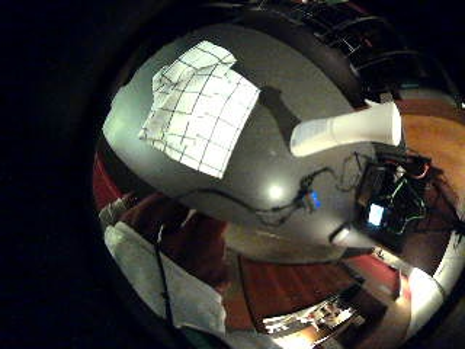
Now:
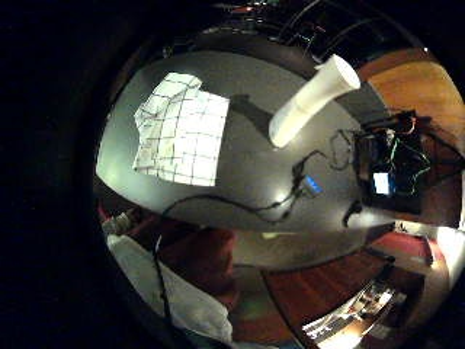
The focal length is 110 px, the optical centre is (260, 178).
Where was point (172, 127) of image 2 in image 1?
[190, 102]
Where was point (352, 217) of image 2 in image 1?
[338, 236]
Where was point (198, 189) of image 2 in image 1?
[203, 177]
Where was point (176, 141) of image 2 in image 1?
[192, 120]
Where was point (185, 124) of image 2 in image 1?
[206, 103]
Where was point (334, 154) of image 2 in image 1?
[343, 176]
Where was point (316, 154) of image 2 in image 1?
[326, 172]
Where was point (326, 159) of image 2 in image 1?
[334, 178]
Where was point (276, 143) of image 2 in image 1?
[295, 152]
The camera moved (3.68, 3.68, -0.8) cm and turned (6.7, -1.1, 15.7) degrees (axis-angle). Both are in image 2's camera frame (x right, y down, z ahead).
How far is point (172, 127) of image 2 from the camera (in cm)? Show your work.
Match in image 1: (190, 102)
Lens distortion: too large to triangulate
Depth ≈ 22.8 cm
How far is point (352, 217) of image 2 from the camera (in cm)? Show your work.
Match in image 1: (338, 236)
Lens distortion: too large to triangulate
Depth ≈ 41.8 cm
